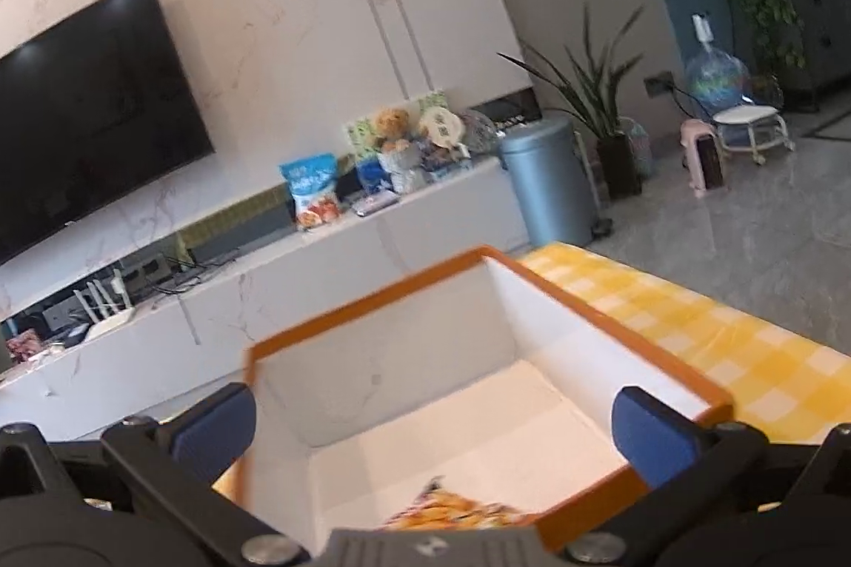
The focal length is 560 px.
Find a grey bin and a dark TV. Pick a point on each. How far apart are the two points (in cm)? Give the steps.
Grey bin: at (541, 154), depth: about 157.8 cm
Dark TV: at (88, 111), depth: about 152.4 cm
Offset in the image plane: about 145.8 cm
Depth offset = 157.8 - 152.4 = 5.4 cm
Total distance = sqrt(offset in the image plane^2 + depth offset^2) = sqrt(145.8^2 + 5.4^2) = 145.9 cm
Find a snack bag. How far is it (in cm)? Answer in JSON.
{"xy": [310, 178], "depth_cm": 181.9}
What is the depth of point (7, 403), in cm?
148.8
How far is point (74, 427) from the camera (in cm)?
157.0
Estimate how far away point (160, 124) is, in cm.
160.1
